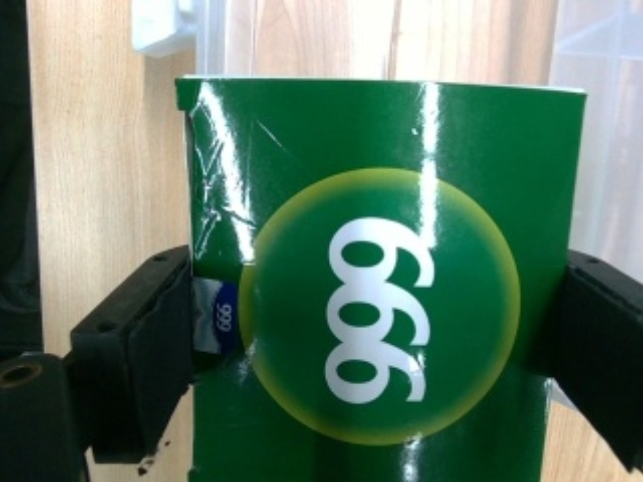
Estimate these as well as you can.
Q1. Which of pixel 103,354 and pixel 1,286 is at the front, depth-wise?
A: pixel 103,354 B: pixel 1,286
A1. A

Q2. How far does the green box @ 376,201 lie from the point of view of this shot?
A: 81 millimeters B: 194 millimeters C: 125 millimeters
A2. A

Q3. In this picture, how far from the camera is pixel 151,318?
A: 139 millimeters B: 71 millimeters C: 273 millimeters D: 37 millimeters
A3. B

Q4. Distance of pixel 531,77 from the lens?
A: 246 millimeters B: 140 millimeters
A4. A

